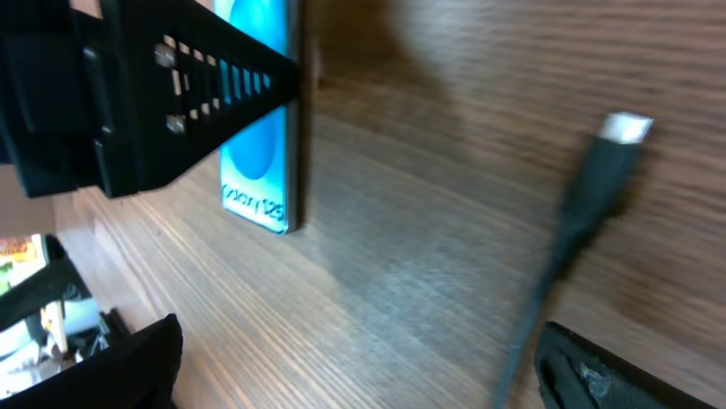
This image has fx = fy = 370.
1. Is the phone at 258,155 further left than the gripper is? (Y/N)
Y
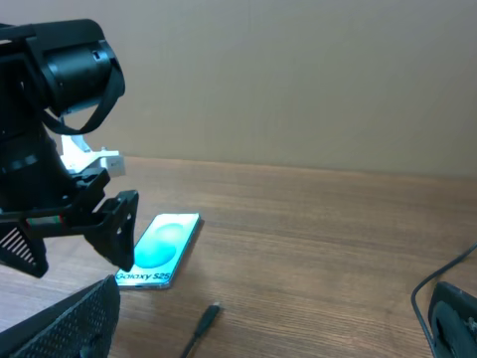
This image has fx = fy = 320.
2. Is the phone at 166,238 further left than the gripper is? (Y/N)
Y
